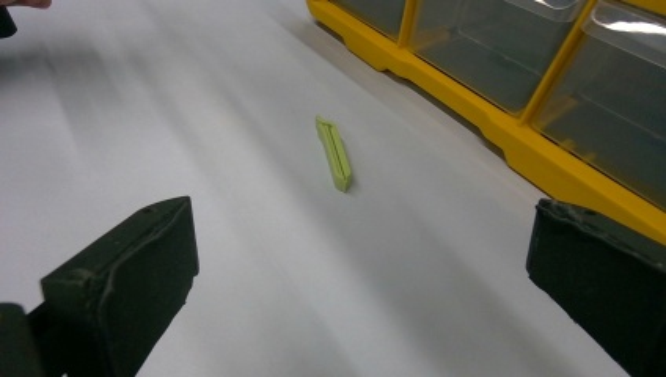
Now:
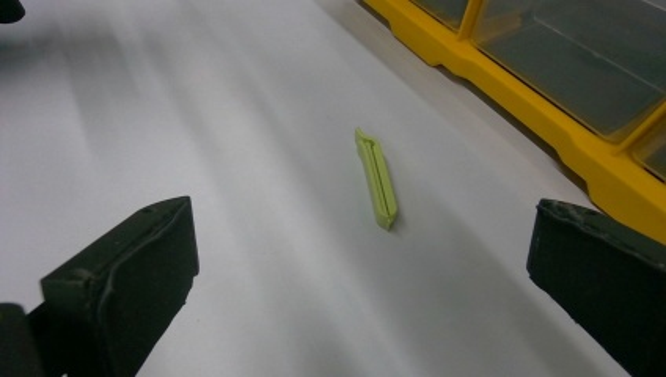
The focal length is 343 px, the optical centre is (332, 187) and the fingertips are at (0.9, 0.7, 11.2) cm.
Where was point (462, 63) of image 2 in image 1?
[403, 65]
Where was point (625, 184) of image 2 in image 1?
[529, 147]
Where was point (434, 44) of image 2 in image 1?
[380, 52]
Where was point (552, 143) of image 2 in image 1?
[474, 122]
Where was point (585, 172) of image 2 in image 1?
[500, 142]
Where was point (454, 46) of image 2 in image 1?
[396, 52]
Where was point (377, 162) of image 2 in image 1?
[335, 140]
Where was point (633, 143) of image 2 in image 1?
[531, 116]
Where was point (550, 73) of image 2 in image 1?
[470, 68]
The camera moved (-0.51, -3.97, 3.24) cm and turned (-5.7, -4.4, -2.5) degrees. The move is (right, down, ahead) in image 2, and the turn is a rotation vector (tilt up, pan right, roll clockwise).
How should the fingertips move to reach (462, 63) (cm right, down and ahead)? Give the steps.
Match in image 1: (403, 65)
Lens distortion: small
Corrected for the turn = (403, 65) rotated by (5.7, 4.4, 2.5) degrees = (441, 26)
Disparity in y = 26 − 63 = -37 px
Pixels from centre = 26 − 187 = -161 px
Depth = (focal length × move down − pixels from centre × move ahead) ÷ disparity = (343 × (-3.97) − (-161) × 3.24) ÷ (-37) = (-1361.71 − (-521.64)) ÷ (-37) = -840.07 ÷ (-37) = 22.7 cm
Right of the camera = (x − centre x) × depth ÷ focal length = (462 − 332) × 22.7 ÷ 343 = 8.6 cm
Down from the camera = (y − centre y) × depth ÷ focal length = (63 − 187) × 22.7 ÷ 343 = -8.2 cm
Offset = (right, down, depth) − fingertips = (8.6, -8.2, 22.7) − (0.9, 0.7, 11.2) = (7.7, -8.9, 11.5) cm
Between the fingers? no
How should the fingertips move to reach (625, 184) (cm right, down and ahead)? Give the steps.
Match in image 1: (529, 147)
Lens distortion: small
Corrected for the turn = (529, 147) rotated by (5.7, 4.4, 2.5) degrees = (572, 119)
Disparity in y = 119 − 184 = -65 px
Pixels from centre = 119 − 187 = -68 px
Depth = (focal length × move down − pixels from centre × move ahead) ÷ disparity = (343 × (-3.97) − (-68) × 3.24) ÷ (-65) = (-1361.71 − (-220.32)) ÷ (-65) = -1141.39 ÷ (-65) = 17.6 cm
Right of the camera ≈ 15.3 cm
Down from the camera ≈ -0.2 cm
Offset = (right, down, depth) − fingertips = (15.3, -0.2, 17.6) − (0.9, 0.7, 11.2) = (14.4, -0.9, 6.4) cm
Between the fingers? no
